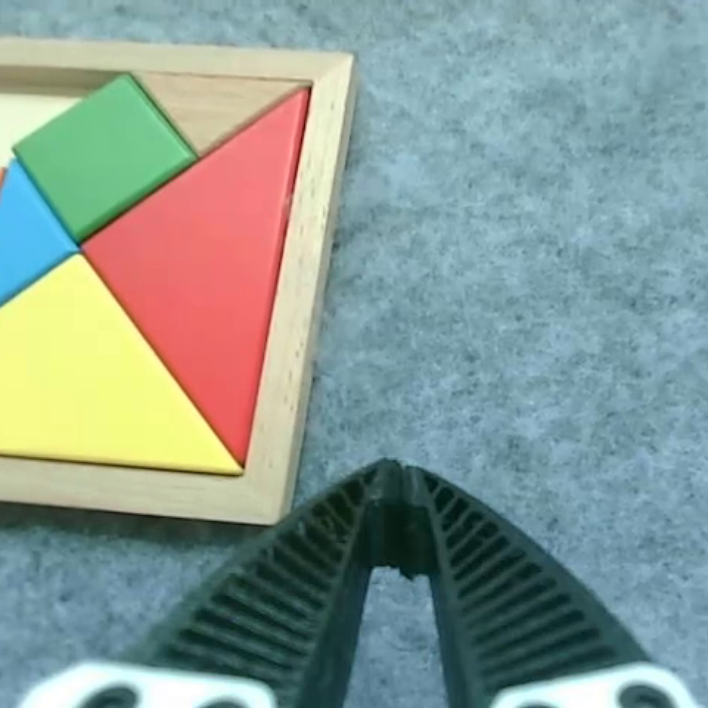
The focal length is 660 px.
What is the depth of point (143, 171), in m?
0.162
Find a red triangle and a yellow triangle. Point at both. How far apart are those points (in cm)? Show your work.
Red triangle: at (189, 258), depth ≈ 15.6 cm
Yellow triangle: at (62, 379), depth ≈ 14.8 cm
Difference in the image plane ≈ 3.8 cm
Depth difference = 15.6 − 14.8 = 0.8 cm
Straight-line distance = √(difference in the image plane² + depth difference²) = √(3.8² + 0.8²) = 3.9 cm
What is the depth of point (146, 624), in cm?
14.2
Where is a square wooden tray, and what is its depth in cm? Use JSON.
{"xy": [6, 74], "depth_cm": 17.6}
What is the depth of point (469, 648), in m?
0.083
